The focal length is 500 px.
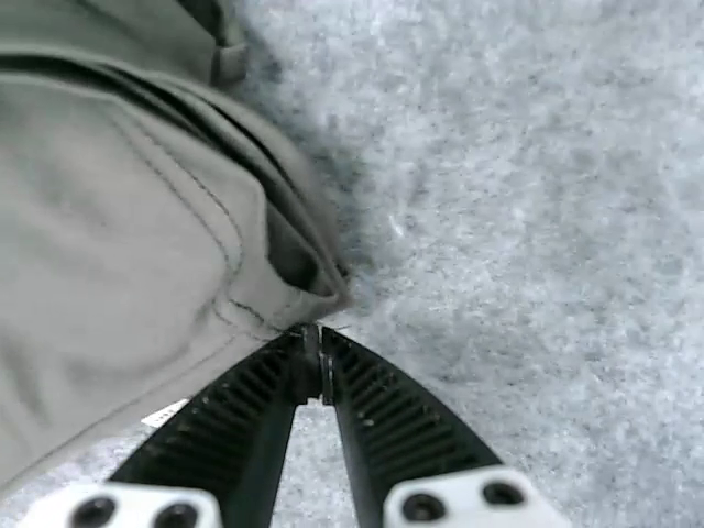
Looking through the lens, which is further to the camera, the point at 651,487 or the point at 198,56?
the point at 651,487

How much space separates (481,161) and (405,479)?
0.090 meters

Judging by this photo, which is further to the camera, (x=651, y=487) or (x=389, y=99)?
(x=651, y=487)

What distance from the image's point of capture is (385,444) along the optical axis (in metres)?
0.087

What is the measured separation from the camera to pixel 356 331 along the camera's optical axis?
6.06 inches

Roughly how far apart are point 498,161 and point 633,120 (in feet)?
0.121

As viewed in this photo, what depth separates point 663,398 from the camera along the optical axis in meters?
0.165

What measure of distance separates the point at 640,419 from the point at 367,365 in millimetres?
117

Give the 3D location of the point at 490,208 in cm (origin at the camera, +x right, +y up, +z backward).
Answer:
(4.3, 1.4, -14.3)

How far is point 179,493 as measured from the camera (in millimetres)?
73

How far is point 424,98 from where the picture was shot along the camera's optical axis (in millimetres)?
133

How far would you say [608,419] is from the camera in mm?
168

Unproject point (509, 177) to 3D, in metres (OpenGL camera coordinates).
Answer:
(0.048, 0.022, -0.140)

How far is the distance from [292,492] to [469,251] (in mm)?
101

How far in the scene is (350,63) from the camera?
0.129 metres

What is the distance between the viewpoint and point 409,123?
0.135 m

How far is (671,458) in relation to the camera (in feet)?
0.568

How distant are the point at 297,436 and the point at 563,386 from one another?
0.289 feet

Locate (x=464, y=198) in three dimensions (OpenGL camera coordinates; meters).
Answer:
(0.036, 0.017, -0.142)

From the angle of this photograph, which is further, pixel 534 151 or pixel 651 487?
pixel 651 487

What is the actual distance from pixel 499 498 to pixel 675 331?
11.6cm
